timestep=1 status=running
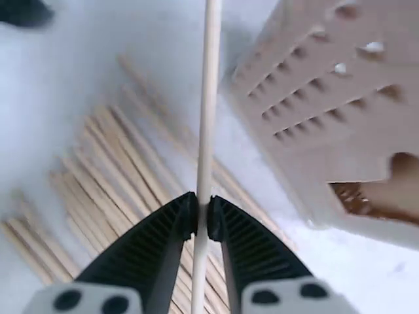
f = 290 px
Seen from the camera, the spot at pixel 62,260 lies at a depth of 194 mm.
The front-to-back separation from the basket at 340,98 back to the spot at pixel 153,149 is 88 mm.
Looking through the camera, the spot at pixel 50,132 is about 196 mm away.
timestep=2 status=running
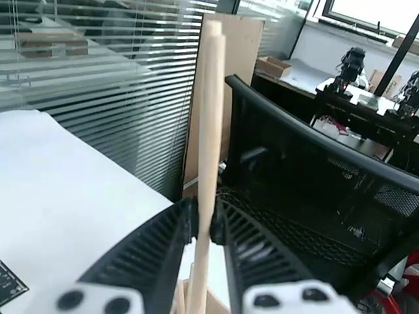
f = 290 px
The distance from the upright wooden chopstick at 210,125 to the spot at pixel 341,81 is 1287 mm.
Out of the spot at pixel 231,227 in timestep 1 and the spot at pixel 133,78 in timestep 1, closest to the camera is the spot at pixel 231,227 in timestep 1.
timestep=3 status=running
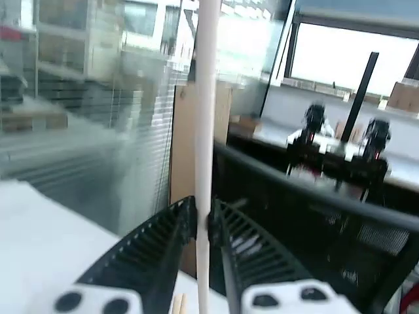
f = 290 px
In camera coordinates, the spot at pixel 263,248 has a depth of 96 mm.
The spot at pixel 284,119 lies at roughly 2193 mm from the camera.
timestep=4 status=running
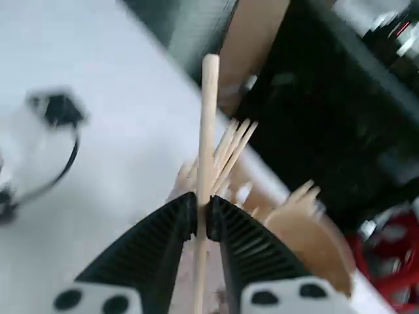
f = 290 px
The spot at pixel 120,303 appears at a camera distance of 74 mm.
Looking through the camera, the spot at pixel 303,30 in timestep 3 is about 2006 mm away.
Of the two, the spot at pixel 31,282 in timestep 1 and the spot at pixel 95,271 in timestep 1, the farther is the spot at pixel 31,282 in timestep 1.
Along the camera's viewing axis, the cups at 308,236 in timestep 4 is 239 mm out.
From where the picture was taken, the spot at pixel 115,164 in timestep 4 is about 377 mm away.
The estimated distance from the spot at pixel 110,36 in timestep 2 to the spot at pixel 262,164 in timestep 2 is 512 mm.
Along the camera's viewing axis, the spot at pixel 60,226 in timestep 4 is 314 mm out.
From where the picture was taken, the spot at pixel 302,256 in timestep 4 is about 247 mm away.
